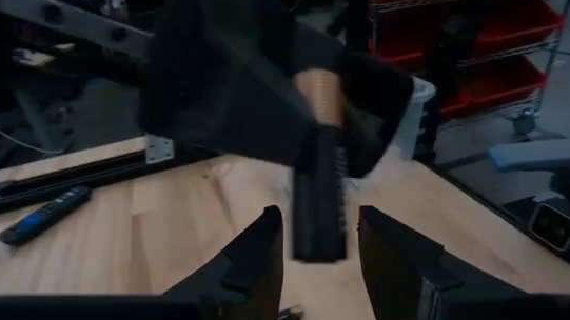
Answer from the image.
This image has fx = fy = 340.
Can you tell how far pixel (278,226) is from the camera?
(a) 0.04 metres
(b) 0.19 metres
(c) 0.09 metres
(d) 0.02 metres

c

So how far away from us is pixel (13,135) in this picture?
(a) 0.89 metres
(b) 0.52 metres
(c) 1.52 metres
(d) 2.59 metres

d

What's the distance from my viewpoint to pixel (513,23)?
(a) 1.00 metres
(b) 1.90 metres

b

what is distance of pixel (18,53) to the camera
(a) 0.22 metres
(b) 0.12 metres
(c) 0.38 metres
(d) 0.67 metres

b

